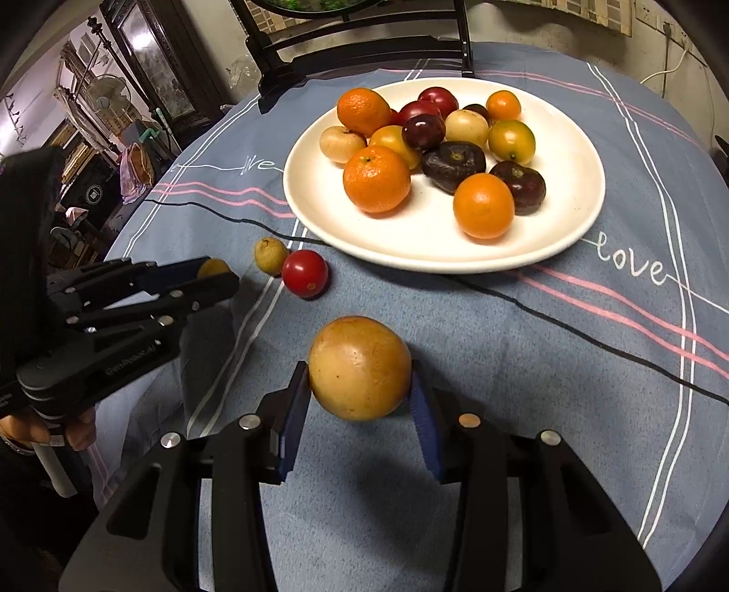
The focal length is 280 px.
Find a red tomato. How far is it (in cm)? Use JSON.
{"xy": [305, 272], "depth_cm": 17.1}
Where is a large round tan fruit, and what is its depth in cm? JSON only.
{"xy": [358, 360], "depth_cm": 10.2}
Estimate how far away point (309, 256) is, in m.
0.172
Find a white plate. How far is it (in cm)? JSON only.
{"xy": [421, 237], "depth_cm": 17.5}
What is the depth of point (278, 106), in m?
0.372
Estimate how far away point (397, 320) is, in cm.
16.1
